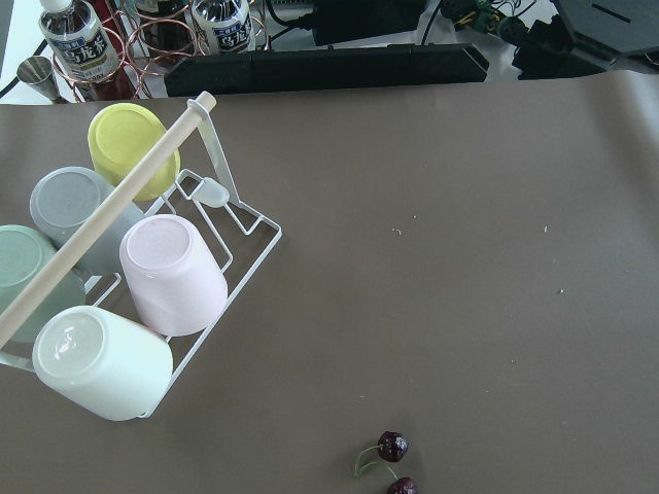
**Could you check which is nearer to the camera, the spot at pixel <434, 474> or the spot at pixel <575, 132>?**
the spot at pixel <434, 474>

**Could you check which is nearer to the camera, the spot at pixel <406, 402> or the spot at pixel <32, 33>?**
the spot at pixel <406, 402>

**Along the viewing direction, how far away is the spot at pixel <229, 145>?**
roughly 55.1 cm

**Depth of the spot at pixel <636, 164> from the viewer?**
roughly 56.7 cm

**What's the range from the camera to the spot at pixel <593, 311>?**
roughly 50.3 cm

